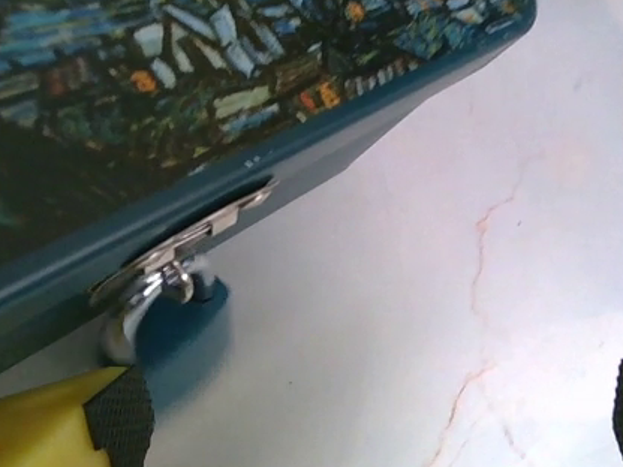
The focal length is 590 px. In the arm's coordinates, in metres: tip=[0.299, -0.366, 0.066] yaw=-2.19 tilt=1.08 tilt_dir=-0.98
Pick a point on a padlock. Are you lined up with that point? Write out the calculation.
Padlock: pixel (195, 325)
Where the gripper would land, going straight down: (257, 431)
Offset right in the image ≈ -0.017 m
Offset up in the image ≈ 0.021 m
Image right, in the arm's axes = (cos(yaw), sin(yaw)) = (cos(-2.19), sin(-2.19)) = (-0.580, -0.814)
Image up, in the arm's axes = (-sin(yaw), cos(yaw)) = (0.814, -0.580)
Move = offset right * image right + offset up * image up = -0.017 * (-0.580, -0.814) + 0.021 * (0.814, -0.580) = (0.027, 0.002) m
Target = tip + move = (0.299, -0.366) + (0.027, 0.002) = (0.326, -0.364) m
Length of the move = sqrt(0.027^2 + 0.002^2) = 0.027 m
Lined up (within 0.02 m)? 0.027 >= 0.02, so no
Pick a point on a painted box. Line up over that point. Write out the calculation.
Painted box: pixel (190, 14)
Where the gripper would land, going straight down: (257, 431)
Offset right in the image ≈ -0.044 m
Offset up in the image ≈ 0.036 m
Image right, in the arm's axes = (cos(yaw), sin(yaw)) = (cos(-2.19), sin(-2.19)) = (-0.580, -0.814)
Image up, in the arm's axes = (-sin(yaw), cos(yaw)) = (0.814, -0.580)
Move = offset right * image right + offset up * image up = -0.044 * (-0.580, -0.814) + 0.036 * (0.814, -0.580) = (0.055, 0.015) m
Target = tip + move = (0.299, -0.366) + (0.055, 0.015) = (0.354, -0.351) m
Length of the move = sqrt(0.055^2 + 0.015^2) = 0.057 m
Lined up to begin with (within 0.02 m)? 0.057 >= 0.02, so no
